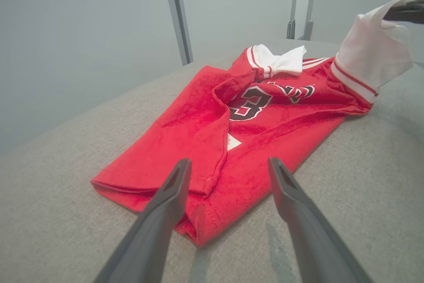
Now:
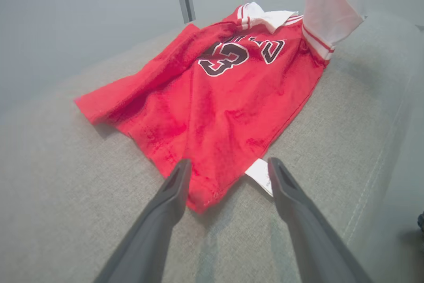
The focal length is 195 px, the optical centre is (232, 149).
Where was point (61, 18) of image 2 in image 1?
[51, 56]
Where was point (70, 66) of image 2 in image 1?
[57, 105]
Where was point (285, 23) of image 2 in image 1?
[303, 67]
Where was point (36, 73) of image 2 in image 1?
[18, 115]
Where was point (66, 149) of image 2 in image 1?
[56, 244]
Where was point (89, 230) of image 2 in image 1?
out of view
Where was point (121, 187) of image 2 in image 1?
out of view
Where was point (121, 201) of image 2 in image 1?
out of view
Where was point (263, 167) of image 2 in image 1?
hidden
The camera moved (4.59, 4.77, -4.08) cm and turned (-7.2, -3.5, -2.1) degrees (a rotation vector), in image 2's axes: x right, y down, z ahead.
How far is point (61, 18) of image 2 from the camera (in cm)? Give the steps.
Same point in image 1: (51, 56)
Lens distortion: too large to triangulate
Depth by eye ≈ 48.5 cm
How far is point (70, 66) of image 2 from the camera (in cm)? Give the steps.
Same point in image 1: (57, 105)
Lens distortion: too large to triangulate
Depth by eye ≈ 54.8 cm
